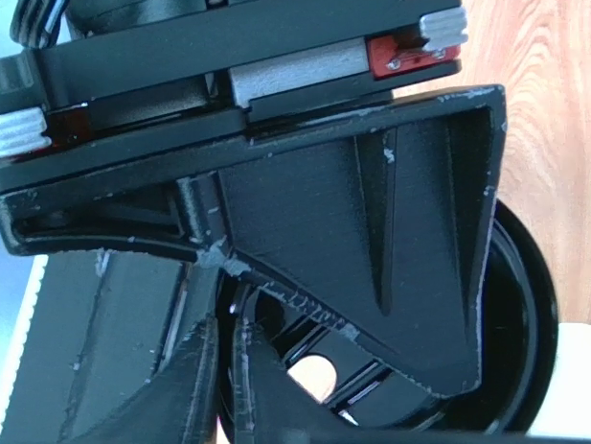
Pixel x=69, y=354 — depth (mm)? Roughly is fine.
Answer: 457 mm
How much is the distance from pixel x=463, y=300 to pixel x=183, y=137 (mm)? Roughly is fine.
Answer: 81 mm
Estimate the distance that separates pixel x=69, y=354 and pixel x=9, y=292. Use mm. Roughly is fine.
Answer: 81 mm
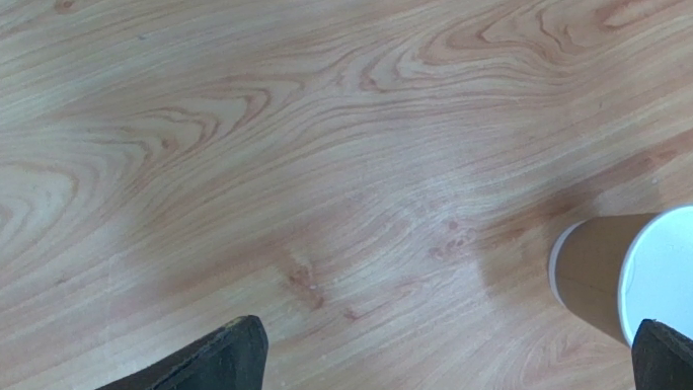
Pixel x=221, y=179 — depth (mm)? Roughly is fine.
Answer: 351 mm
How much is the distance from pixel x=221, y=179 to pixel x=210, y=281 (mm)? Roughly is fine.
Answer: 52 mm
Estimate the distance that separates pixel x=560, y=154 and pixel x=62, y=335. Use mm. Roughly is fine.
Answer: 290 mm
